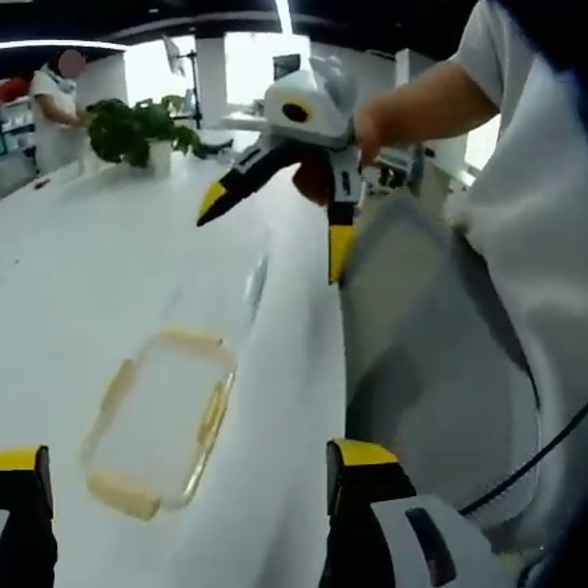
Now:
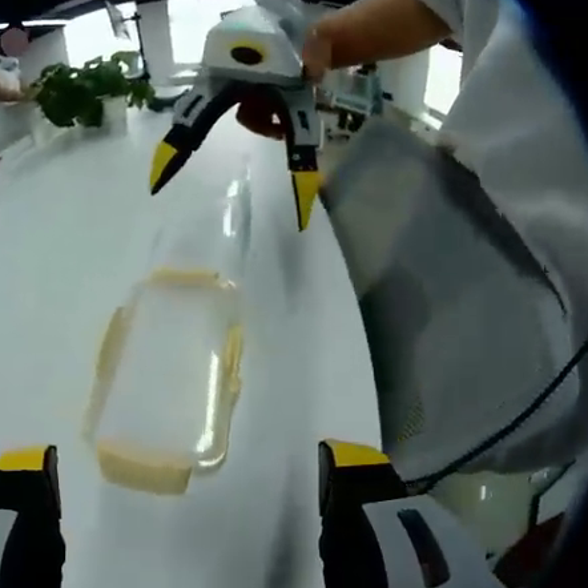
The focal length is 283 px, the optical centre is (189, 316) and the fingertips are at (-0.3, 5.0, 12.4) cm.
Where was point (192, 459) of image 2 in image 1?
[163, 494]
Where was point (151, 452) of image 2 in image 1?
[131, 482]
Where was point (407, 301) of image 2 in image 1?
[400, 376]
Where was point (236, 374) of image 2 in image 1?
[214, 432]
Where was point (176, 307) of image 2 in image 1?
[178, 365]
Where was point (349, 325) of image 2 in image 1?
[331, 407]
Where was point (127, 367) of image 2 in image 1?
[126, 410]
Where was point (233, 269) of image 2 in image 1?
[236, 337]
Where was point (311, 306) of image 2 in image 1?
[302, 384]
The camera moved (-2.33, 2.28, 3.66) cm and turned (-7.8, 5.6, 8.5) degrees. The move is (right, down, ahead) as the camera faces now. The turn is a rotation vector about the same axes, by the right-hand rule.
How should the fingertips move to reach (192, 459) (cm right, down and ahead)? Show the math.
Same point in image 1: (163, 494)
Lens distortion: significant, but it mostly cancels in the depth
With the camera's turn undone = (163, 494) rotated by (7.8, -5.6, -8.5) degrees = (160, 449)
Parallax in x = 160 - 192 = -32 px
Pixels from centre = 160 - 189 = -29 px
Depth = (focal length × move right - pixels from centre × move ahead) / parallax = (283 × (-2.33) - (-29) × 3.66) / (-32) = (-659.39 - (-106.14)) / (-32) = -553.25 / (-32) = 17.3 cm
Right of the camera ≈ 0.2 cm
Down from the camera ≈ 9.6 cm
Offset = (right, down, depth) - fingertips = (0.2, 9.6, 17.3) - (-0.3, 5.0, 12.4) = (0.5, 4.6, 4.9) cm
If I closed now, would that point be between the fingertips? no
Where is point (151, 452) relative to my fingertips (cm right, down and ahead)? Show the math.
Same point in image 1: (131, 482)
Lens distortion: significant, but it mostly cancels in the depth
With the camera's turn undone = (131, 482) rotated by (7.8, -5.6, -8.5) degrees = (128, 445)
Parallax in x = 128 - 151 = -23 px
Pixels from centre = 128 - 189 = -61 px
Depth = (focal length × move right - pixels from centre × move ahead) / parallax = (283 × (-2.33) - (-61) × 3.66) / (-23) = (-659.39 - (-223.26)) / (-23) = -436.13 / (-23) = 19.0 cm
Right of the camera ≈ -2.8 cm
Down from the camera ≈ 10.0 cm
Offset = (right, down, depth) - fingertips = (-2.8, 10.0, 19.0) - (-0.3, 5.0, 12.4) = (-2.5, 5.0, 6.6) cm
If I closed now, would that point be between the fingertips? no
